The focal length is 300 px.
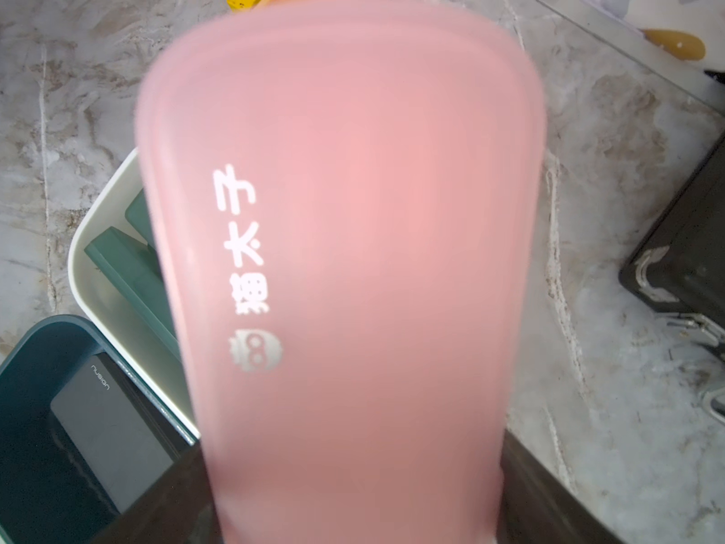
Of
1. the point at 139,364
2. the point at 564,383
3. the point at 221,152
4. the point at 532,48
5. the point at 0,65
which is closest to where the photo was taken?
the point at 221,152

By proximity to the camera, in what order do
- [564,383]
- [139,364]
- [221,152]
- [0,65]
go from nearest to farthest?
[221,152]
[139,364]
[564,383]
[0,65]

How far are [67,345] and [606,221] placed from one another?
1.655ft

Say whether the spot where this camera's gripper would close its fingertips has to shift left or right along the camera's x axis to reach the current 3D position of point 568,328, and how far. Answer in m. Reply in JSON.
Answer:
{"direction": "right", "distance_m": 0.178}

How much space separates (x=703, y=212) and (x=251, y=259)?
0.993ft

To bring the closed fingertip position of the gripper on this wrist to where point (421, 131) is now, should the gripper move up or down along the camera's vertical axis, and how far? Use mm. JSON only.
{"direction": "up", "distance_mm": 75}

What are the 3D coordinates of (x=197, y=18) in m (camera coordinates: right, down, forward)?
(-0.183, -0.262, 0.333)

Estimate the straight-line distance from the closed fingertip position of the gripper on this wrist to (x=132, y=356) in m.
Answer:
0.235

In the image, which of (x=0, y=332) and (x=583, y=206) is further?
(x=0, y=332)

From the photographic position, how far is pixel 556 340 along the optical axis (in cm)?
26.6

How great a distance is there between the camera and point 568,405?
10.29 inches

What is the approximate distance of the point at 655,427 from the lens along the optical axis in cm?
25.3

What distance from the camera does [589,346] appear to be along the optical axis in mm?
263

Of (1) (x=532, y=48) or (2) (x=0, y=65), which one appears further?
(2) (x=0, y=65)

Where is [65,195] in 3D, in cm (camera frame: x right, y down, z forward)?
(-33.4, -8.0, 33.6)

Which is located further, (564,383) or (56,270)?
(56,270)

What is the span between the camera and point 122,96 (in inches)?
13.26

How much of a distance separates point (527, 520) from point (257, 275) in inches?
3.22

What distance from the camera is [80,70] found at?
34.6 centimetres

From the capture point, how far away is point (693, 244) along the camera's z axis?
20.5cm

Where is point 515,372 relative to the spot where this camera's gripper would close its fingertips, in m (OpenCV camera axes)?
(0.134, 0.032, 0.173)

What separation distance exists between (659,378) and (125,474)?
0.468 metres

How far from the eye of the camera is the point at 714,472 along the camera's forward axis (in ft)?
0.806

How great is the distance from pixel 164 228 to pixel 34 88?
0.493 metres

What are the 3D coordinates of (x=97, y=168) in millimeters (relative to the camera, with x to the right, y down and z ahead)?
(-295, -107, 334)

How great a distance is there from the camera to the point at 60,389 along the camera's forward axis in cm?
30.6

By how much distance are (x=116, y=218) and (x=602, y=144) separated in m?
0.436
